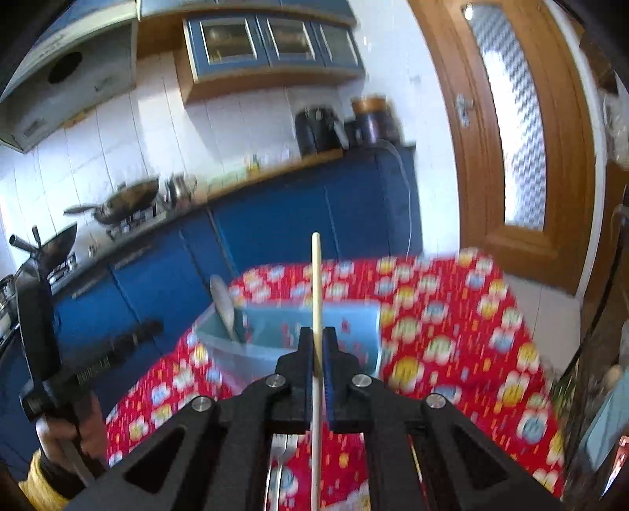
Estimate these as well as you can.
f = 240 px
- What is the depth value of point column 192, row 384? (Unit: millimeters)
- 302 mm
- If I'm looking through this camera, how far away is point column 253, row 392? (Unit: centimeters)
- 7.3 cm
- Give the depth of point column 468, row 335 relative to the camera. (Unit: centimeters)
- 26.0 cm
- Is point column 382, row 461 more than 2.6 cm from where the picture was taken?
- yes
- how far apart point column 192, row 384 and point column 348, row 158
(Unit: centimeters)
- 104.1 cm
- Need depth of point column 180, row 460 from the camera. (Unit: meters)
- 0.042 m
